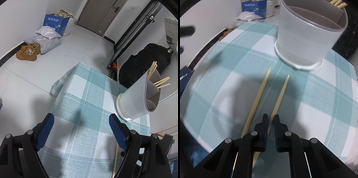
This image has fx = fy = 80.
Between the black backpack at pixel 144,60 and the blue carton at pixel 56,23, which is at greater depth?
=> The blue carton
Estimate how far from the lens the surface at 105,162 is.
=> 15.9 cm
Guess how far the surface at 151,87 is from the lens.
=> 20.7 cm
